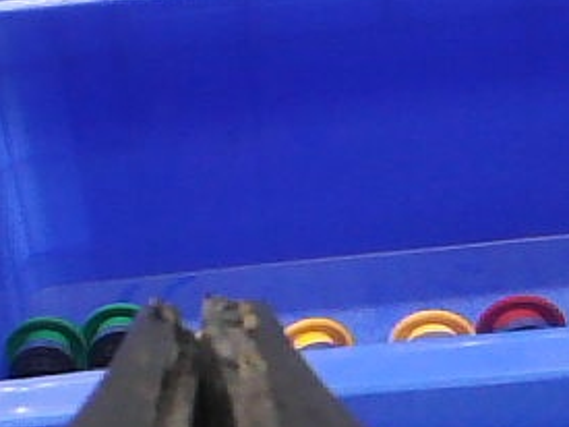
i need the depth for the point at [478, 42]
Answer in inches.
approximately 20 inches
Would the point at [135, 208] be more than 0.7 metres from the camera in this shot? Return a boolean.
false
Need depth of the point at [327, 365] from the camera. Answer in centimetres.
approximately 21 centimetres
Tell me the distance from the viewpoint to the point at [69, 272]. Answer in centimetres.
approximately 54 centimetres
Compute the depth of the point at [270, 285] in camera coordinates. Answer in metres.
approximately 0.54 metres
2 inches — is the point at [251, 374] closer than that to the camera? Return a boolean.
false
